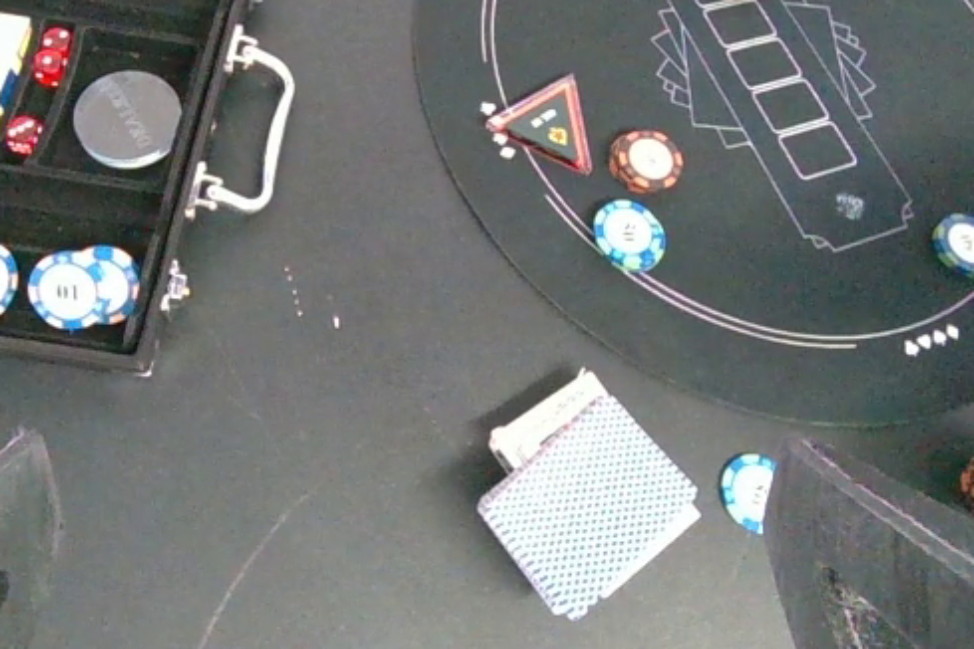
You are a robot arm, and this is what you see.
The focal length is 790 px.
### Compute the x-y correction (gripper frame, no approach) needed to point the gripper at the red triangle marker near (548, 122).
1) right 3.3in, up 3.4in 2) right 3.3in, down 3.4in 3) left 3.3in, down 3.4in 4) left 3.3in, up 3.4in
2)

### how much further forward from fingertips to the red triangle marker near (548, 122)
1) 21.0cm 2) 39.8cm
2)

